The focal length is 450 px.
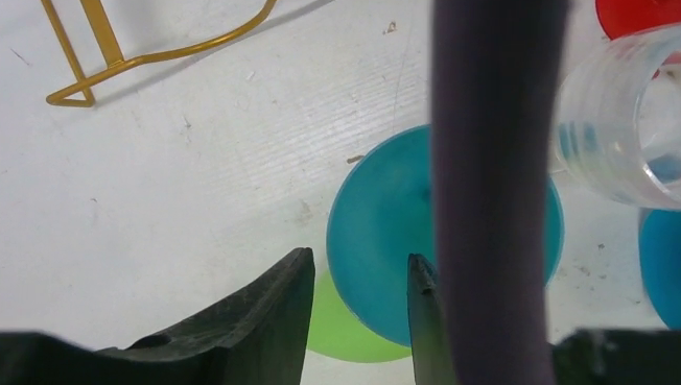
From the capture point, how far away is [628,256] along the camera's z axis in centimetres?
30.3

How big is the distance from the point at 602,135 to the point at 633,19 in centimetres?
19.1

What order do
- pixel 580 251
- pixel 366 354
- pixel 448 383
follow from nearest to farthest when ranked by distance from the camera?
1. pixel 448 383
2. pixel 366 354
3. pixel 580 251

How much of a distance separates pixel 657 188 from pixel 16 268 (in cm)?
43.9

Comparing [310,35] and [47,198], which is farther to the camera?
[47,198]

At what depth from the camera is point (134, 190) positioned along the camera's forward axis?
354 millimetres

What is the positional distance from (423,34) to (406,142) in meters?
0.179

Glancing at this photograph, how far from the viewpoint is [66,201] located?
0.363 m

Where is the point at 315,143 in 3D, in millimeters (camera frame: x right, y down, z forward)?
(-17, -35, 328)

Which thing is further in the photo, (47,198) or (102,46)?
(47,198)

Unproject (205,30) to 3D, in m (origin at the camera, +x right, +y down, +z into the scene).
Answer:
(-0.094, -0.114, 0.329)

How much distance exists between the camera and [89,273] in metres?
0.369

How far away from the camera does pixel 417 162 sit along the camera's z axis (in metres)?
0.156

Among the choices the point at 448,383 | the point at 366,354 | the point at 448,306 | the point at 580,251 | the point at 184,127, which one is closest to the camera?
the point at 448,383

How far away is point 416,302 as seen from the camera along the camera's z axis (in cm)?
12.4

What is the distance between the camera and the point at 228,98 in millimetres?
333

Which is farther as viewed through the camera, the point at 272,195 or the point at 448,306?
the point at 272,195

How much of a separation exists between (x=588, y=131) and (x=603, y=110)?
0.044 ft

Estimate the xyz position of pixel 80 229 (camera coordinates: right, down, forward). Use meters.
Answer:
(-0.201, 0.029, 0.365)

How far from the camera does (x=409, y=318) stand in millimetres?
155

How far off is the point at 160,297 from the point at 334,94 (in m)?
0.209

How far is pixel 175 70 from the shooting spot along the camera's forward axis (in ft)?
1.103

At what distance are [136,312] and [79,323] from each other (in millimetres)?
51
